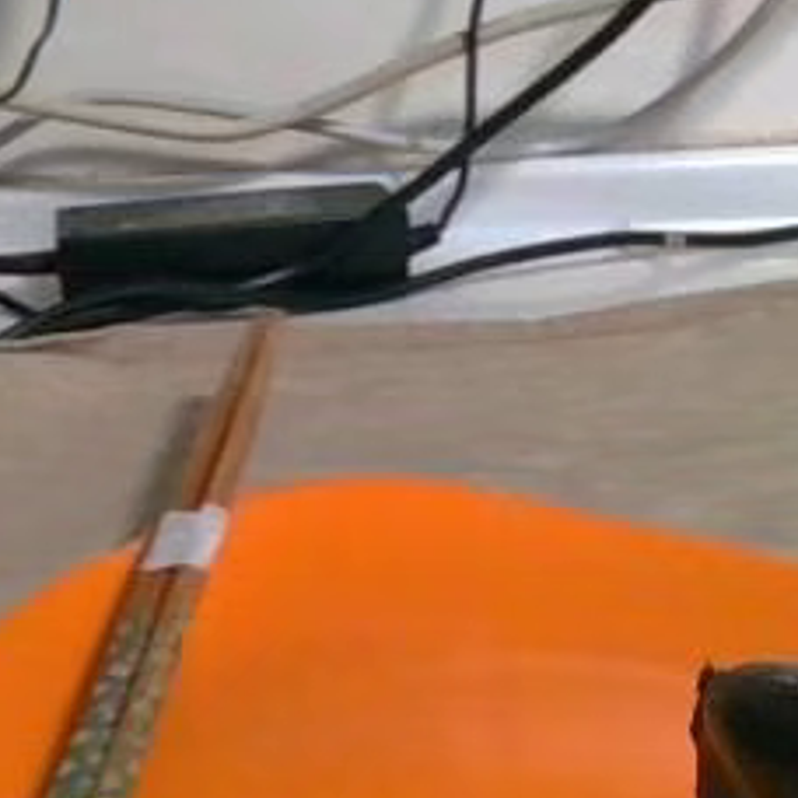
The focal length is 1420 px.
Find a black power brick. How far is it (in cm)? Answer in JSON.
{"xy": [348, 229], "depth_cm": 53.7}
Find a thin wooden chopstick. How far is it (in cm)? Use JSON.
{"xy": [124, 649], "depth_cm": 27.7}
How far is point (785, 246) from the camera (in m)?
0.56
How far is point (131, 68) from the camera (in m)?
0.57
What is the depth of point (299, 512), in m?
0.33
